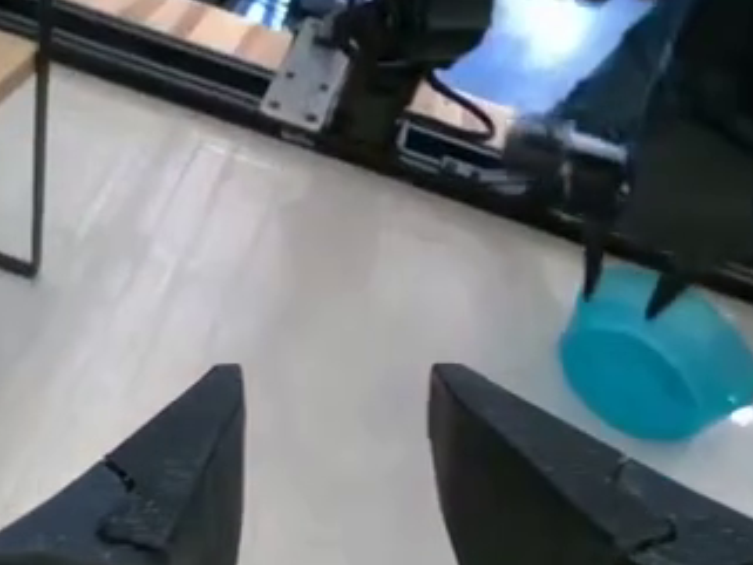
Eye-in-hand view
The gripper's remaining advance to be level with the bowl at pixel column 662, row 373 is 31.0 cm.
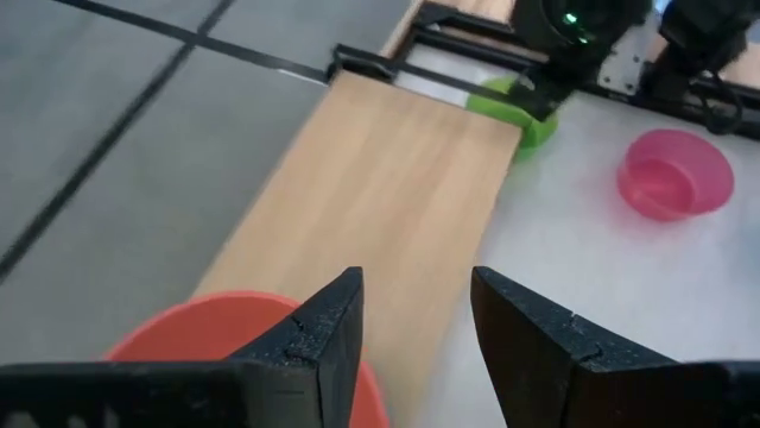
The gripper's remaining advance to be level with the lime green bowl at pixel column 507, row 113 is 30.9 cm.
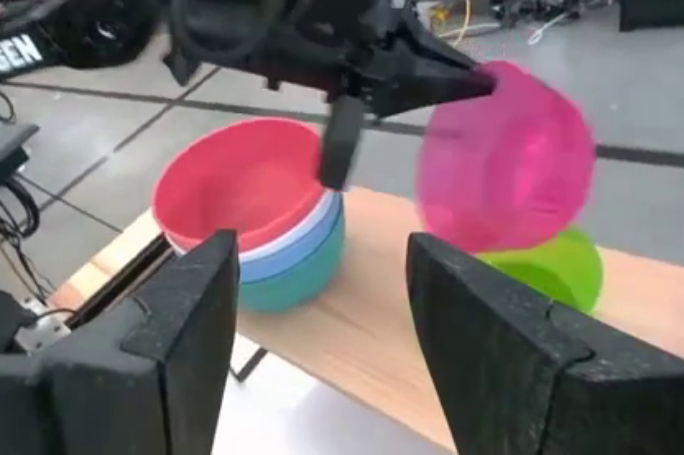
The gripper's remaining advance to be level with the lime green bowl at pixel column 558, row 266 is 24.6 cm.
